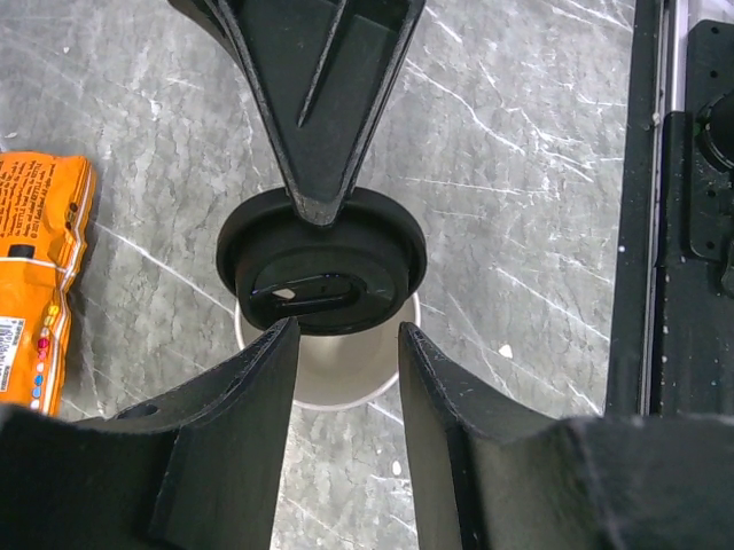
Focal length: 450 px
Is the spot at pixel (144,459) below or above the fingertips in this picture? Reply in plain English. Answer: In the picture, the spot at pixel (144,459) is below the fingertips.
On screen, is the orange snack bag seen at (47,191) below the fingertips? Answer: No.
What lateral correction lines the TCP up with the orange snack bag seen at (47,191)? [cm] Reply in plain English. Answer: The left-right offset of the orange snack bag with respect to the end effector is 18.7 cm left.
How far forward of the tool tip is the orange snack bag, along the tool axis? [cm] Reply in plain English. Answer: Only counting the approach direction, the orange snack bag is forward of the fingertip plane by 12.6 cm.
